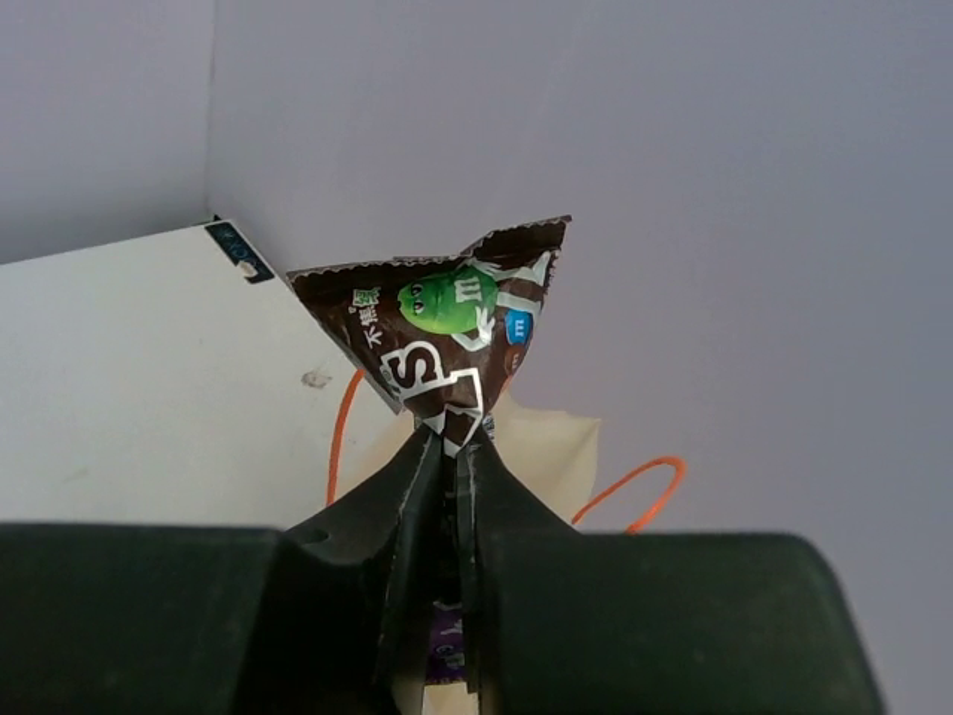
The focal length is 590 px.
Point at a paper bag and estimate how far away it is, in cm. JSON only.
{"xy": [547, 447], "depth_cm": 36.8}
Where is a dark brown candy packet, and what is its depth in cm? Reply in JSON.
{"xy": [438, 328], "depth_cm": 12.3}
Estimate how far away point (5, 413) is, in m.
0.494
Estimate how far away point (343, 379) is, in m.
0.649
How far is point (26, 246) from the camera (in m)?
0.627
